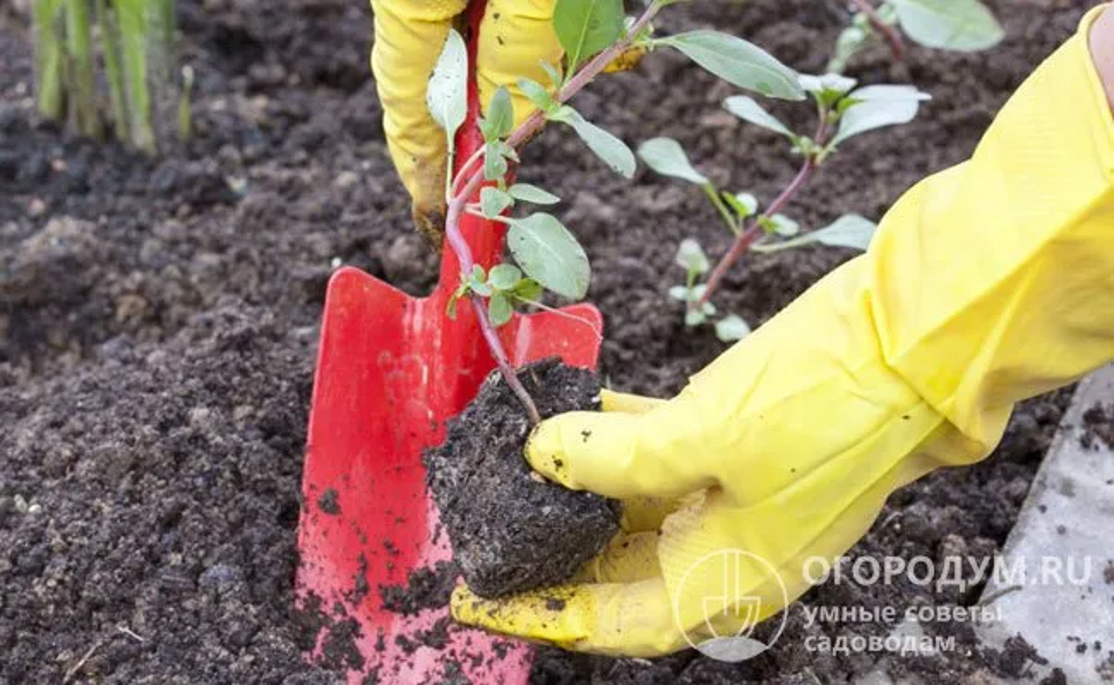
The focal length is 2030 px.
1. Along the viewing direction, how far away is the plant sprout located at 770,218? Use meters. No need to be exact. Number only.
0.88
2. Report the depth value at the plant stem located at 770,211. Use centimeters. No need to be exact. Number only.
89
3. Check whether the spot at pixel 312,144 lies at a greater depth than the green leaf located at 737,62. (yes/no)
yes
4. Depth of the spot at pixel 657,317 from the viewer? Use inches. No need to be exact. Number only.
36
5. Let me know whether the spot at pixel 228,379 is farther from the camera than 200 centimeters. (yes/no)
no
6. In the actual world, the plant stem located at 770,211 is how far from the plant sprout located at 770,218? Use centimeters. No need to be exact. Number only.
1
